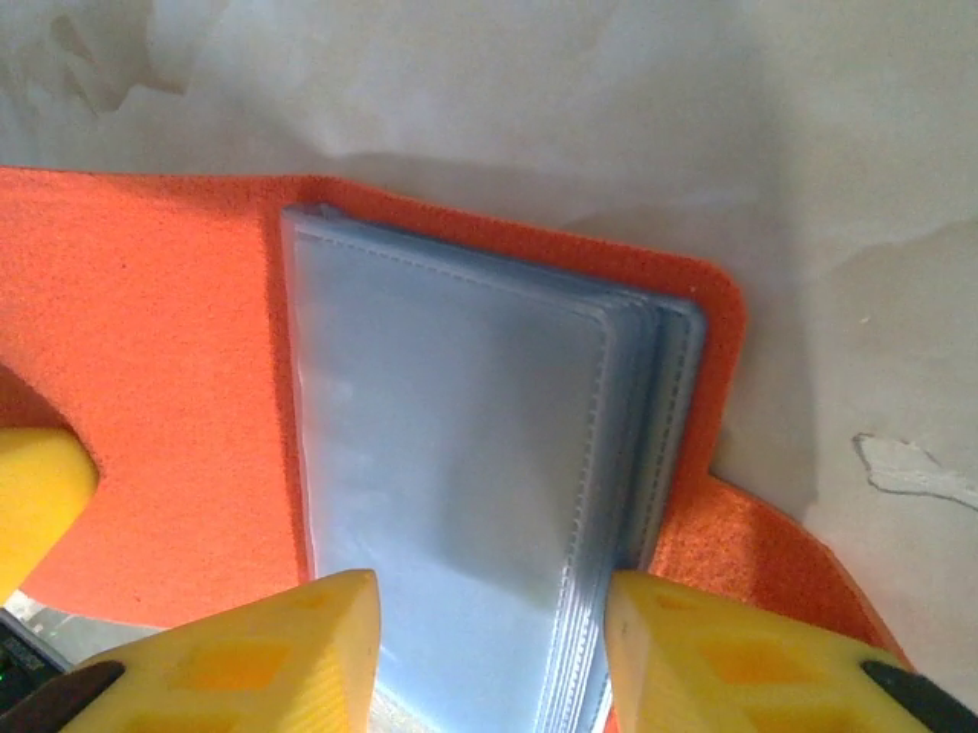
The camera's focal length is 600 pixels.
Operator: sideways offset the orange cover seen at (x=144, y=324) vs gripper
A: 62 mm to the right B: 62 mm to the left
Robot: B
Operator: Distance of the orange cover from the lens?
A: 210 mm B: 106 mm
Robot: B
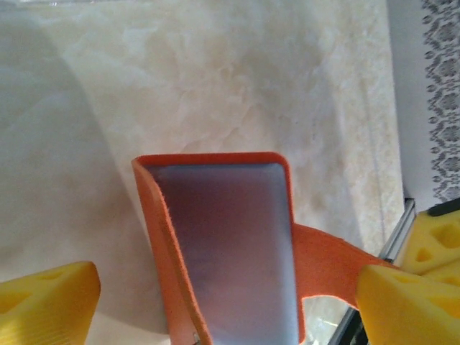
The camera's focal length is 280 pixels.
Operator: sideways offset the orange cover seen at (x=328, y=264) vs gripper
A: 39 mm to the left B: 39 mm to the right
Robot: B
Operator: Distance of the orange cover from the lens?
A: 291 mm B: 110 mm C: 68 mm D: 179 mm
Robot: B
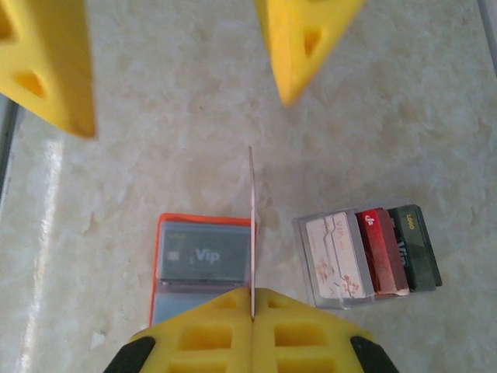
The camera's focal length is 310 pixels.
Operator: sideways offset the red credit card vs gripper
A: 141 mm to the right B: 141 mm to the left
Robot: A
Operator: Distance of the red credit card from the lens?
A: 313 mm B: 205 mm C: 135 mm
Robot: A
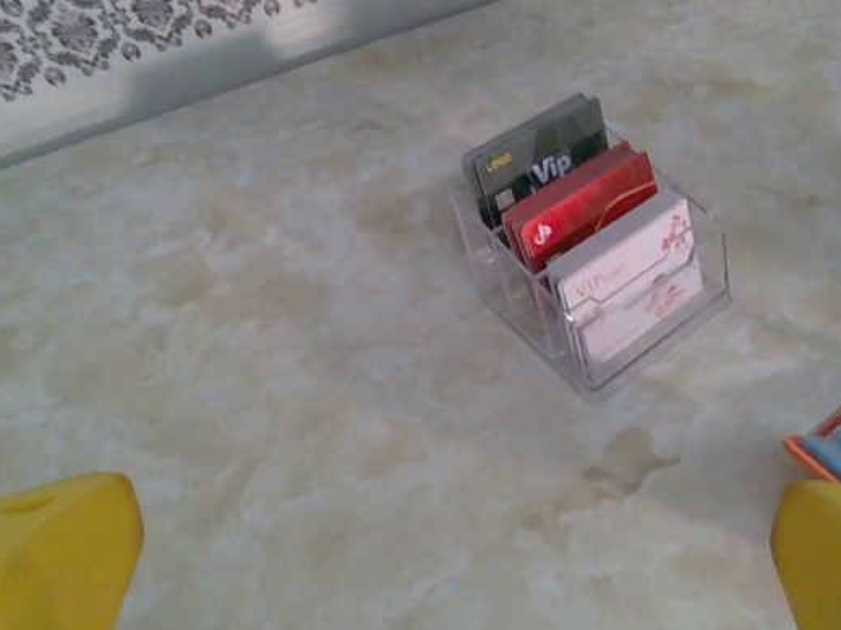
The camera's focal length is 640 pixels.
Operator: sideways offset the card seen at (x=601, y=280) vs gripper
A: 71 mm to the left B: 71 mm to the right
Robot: B
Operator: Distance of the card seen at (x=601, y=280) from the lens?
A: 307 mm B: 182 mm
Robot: A
